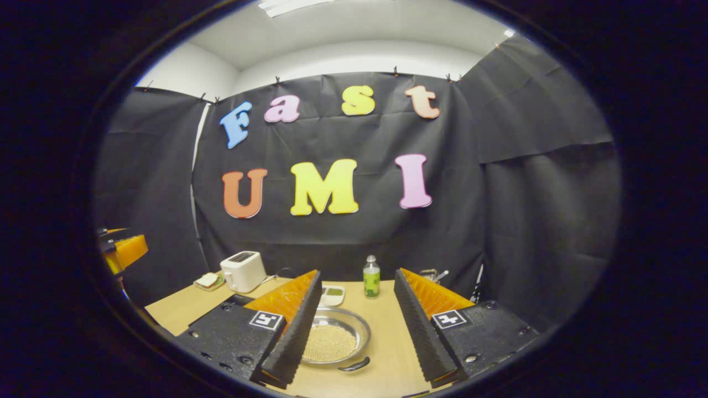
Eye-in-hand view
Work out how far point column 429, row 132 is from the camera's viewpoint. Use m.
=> 0.861 m.
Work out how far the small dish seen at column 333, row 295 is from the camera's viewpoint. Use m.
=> 0.634 m.
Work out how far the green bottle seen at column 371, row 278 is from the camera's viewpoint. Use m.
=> 0.602 m.
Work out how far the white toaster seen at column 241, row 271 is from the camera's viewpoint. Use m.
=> 0.579 m.
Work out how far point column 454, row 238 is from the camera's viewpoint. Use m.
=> 0.863 m.
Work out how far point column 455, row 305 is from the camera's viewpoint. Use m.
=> 0.075 m.
